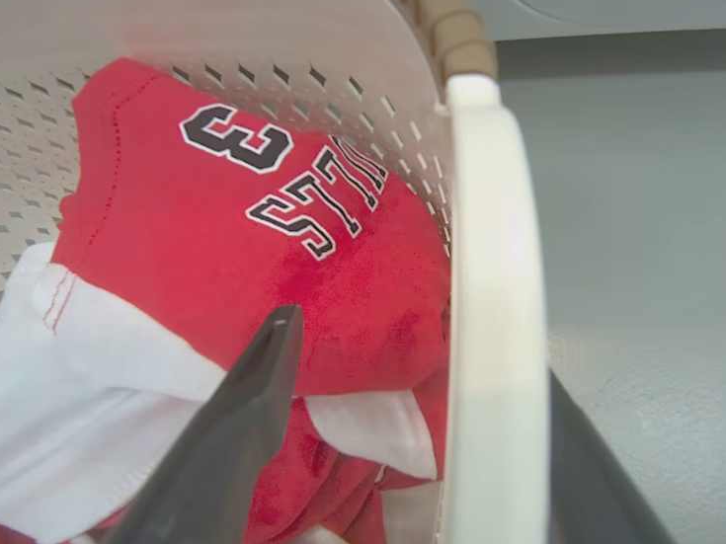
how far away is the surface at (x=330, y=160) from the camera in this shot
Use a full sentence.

The distance from the camera to the surface at (x=330, y=160) comes out to 13.5 cm.

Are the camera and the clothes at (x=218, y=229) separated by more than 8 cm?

Yes

